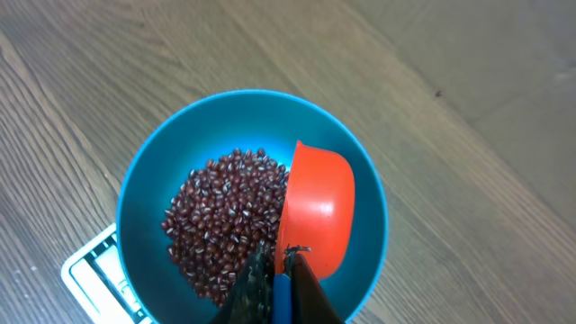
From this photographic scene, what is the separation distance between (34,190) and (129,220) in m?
0.147

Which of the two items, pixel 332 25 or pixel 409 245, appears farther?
pixel 332 25

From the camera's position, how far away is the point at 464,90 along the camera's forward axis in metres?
0.358

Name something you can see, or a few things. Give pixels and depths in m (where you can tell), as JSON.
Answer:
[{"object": "bowl", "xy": [144, 194], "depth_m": 0.189}, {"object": "beans", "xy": [220, 220], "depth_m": 0.217}, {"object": "red scoop", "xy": [317, 209]}]

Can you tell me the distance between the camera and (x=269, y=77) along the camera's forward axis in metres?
0.337

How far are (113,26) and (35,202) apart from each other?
197 millimetres

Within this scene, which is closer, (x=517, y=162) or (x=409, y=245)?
(x=409, y=245)

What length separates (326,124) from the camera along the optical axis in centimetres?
21.7

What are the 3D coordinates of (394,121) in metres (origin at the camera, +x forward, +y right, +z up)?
(0.353, 0.132, 0.048)

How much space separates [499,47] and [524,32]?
24 mm

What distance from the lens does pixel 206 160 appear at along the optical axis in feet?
0.792

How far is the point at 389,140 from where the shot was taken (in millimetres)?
342

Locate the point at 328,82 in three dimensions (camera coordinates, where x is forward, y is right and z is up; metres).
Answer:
(0.352, 0.052, 0.095)

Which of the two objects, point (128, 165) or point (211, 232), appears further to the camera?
point (128, 165)

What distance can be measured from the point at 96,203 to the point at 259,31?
0.847 ft

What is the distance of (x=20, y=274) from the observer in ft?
0.749

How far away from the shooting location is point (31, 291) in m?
0.226

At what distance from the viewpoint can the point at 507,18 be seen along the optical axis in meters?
0.284
